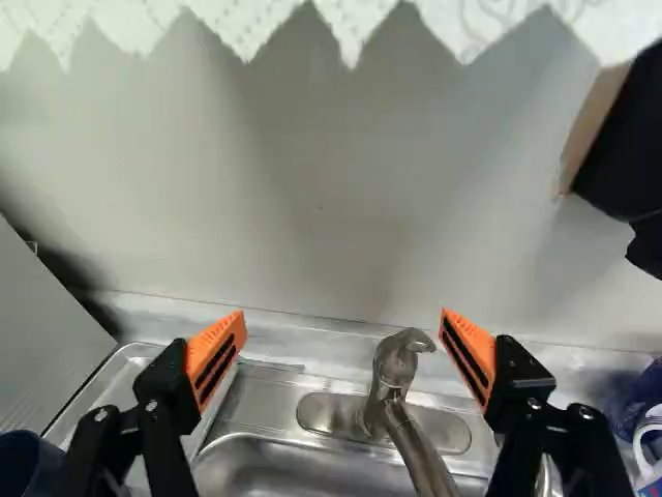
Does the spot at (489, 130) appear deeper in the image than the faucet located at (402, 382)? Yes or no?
No
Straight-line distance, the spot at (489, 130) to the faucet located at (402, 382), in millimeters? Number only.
259
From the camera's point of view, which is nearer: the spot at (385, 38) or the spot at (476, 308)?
spot at (385, 38)
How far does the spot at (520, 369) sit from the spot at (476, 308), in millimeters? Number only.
270
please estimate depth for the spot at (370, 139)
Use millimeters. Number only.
234
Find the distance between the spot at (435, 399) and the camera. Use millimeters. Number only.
393
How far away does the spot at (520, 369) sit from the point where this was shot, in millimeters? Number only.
108
